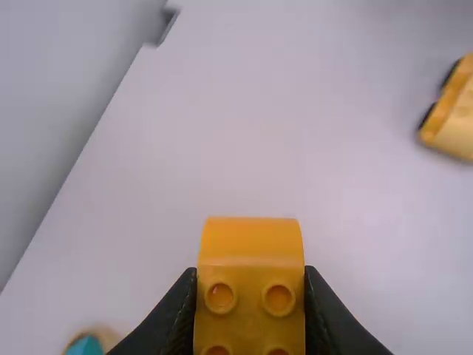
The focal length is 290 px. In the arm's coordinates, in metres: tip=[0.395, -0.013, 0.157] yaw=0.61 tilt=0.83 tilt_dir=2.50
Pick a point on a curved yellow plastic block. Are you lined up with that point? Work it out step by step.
Curved yellow plastic block: pixel (250, 266)
Spot straight below the gripper: (244, 285)
Error right in the image ≈ 0.006 m
Error up in the image ≈ 0.005 m
Image right, in the arm's axes = (cos(yaw), sin(yaw)) = (cos(0.61), sin(0.61)) = (0.820, 0.573)
Image up, in the arm's axes = (-sin(yaw), cos(yaw)) = (-0.573, 0.820)
Move = error right × image right + error up × image up = 0.006 × (0.820, 0.573) + 0.005 × (-0.573, 0.820) = (0.002, 0.008) m
New position = tip + move = (0.395, -0.013) + (0.002, 0.008) = (0.397, -0.005) m
Length of the move = √(0.002² + 0.008²) = 0.008 m
Lined up (within 0.02 m)? 0.008 < 0.02, so yes
